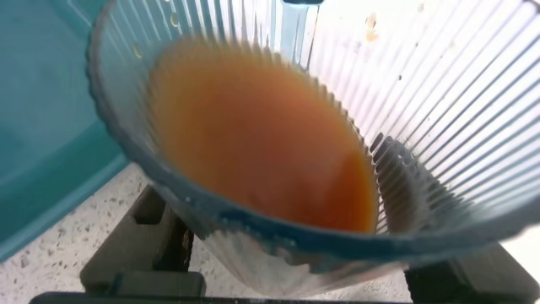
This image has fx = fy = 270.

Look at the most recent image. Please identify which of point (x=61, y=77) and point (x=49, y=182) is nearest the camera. Point (x=49, y=182)
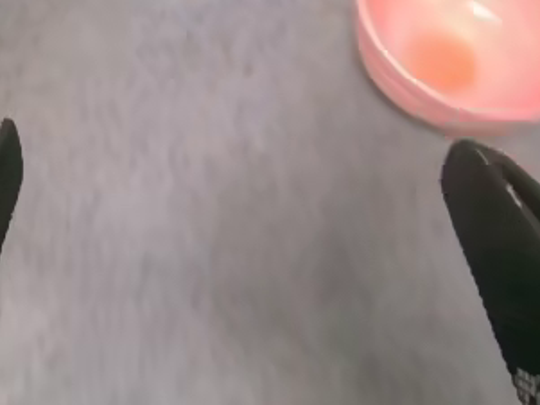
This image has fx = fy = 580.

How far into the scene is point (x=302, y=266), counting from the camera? 35.5 centimeters
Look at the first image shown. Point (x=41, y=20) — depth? 17.6 centimeters
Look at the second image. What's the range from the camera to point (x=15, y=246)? 33.5 centimeters
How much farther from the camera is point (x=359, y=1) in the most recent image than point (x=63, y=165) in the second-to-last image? 17.8 centimeters
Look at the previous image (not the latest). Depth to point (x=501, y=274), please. 6.4 centimeters
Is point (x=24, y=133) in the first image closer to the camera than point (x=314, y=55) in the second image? Yes
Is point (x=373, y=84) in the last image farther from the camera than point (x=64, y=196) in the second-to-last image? Yes
